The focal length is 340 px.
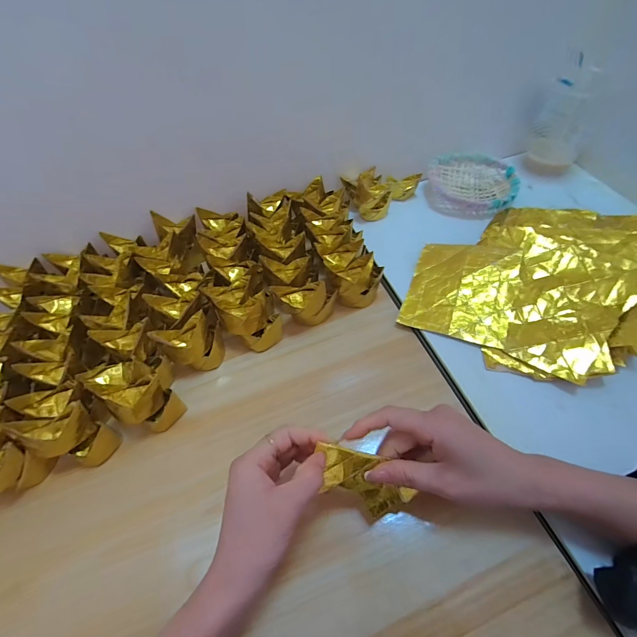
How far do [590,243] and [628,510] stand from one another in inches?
11.02

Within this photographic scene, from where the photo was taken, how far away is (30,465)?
1.011ft

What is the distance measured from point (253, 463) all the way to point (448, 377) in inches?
8.56

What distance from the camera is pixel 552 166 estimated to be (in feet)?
1.654

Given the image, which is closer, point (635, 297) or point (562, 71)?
point (635, 297)

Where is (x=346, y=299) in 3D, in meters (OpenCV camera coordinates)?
(0.033, -0.022, 0.407)

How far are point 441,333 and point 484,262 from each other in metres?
0.107

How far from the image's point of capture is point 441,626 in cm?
24.2

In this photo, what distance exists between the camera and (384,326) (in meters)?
0.395

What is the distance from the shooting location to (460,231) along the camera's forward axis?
0.481 metres

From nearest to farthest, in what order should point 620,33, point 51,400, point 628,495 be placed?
point 628,495 < point 51,400 < point 620,33

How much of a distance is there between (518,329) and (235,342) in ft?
1.027

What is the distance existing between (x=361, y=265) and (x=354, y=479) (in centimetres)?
22.9

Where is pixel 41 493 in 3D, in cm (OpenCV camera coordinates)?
(-26.2, 16.5, 32.2)

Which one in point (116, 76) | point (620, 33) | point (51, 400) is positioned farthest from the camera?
point (116, 76)

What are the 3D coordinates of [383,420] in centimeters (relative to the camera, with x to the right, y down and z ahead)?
(4.9, 7.6, 25.2)

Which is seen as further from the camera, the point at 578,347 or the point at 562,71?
the point at 562,71

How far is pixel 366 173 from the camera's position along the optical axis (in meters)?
0.498

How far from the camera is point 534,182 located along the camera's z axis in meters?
0.521

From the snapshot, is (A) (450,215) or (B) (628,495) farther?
(A) (450,215)

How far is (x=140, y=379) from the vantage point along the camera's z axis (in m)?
0.338

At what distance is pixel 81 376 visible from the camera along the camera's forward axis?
1.080 feet

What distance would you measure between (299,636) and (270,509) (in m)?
0.110
